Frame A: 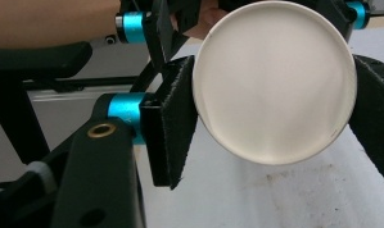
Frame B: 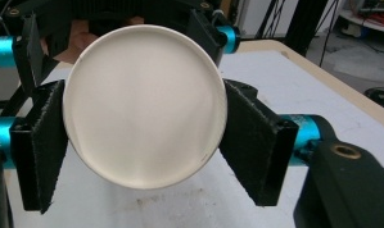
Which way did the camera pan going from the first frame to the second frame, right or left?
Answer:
right
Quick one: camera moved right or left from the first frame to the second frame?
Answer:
right
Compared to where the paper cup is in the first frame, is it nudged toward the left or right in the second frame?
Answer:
left
